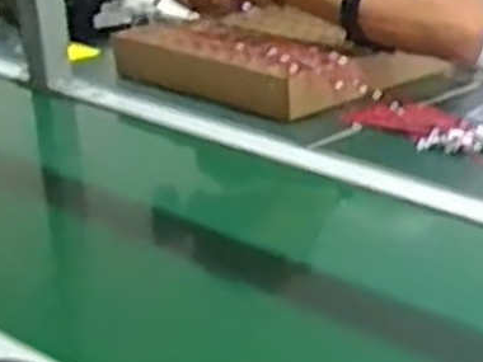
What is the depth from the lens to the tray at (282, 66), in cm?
118.0
